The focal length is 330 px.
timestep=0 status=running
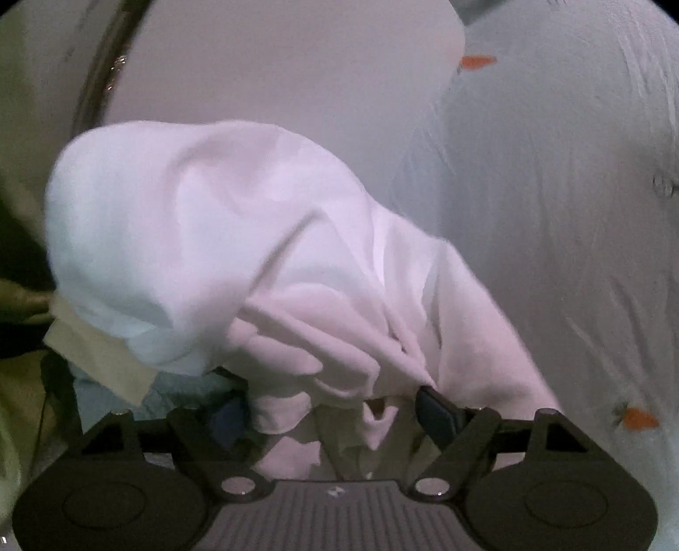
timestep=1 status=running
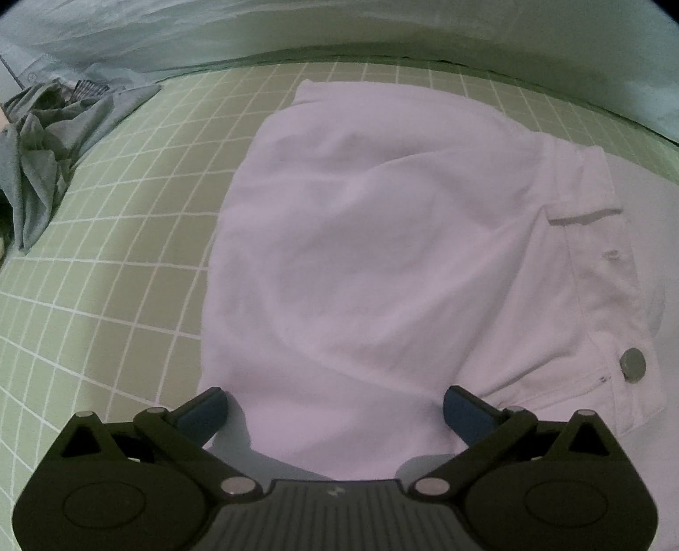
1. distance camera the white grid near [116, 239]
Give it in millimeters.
roughly 259 millimeters
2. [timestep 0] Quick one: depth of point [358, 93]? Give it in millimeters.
roughly 314 millimeters
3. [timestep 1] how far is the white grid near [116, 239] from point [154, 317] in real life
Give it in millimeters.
roughly 112 millimeters
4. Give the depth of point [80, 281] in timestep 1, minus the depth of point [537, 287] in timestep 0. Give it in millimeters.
-97 millimeters
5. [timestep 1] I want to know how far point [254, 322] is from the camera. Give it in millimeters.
roughly 157 millimeters
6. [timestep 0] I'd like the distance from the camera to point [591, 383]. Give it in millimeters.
roughly 282 millimeters
